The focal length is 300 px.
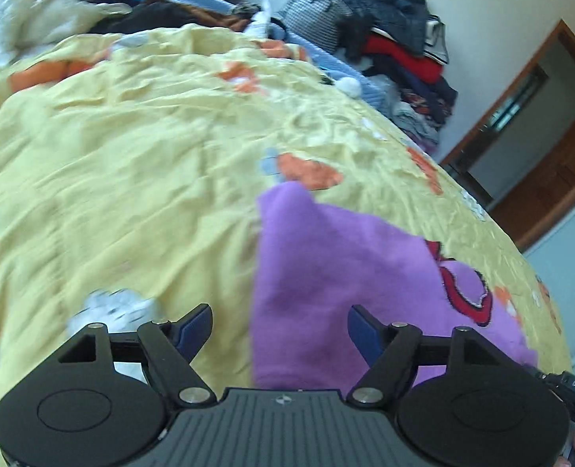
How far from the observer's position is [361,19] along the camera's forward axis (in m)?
1.370

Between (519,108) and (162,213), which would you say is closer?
(162,213)

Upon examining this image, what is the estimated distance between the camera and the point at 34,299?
4.32 inches

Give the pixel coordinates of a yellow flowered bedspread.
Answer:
(127,173)

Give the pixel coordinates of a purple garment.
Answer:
(325, 272)

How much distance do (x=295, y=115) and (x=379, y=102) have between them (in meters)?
0.598

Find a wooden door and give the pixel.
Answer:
(556, 177)

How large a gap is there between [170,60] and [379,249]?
1.075 ft

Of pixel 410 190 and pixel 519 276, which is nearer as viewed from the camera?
pixel 410 190

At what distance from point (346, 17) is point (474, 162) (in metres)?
3.115

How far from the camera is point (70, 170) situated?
162 millimetres

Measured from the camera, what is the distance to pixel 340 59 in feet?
5.341

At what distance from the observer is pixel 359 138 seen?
1.425 ft

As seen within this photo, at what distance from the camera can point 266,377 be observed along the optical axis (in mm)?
152

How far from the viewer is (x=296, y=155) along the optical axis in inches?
12.11

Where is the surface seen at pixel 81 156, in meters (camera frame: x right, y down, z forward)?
(-0.150, -0.058, 0.172)

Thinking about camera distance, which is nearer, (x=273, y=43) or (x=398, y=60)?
(x=273, y=43)

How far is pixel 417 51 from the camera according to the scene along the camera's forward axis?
1386mm

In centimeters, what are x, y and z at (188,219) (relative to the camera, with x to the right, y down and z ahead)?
(-6.7, -1.0, 19.3)
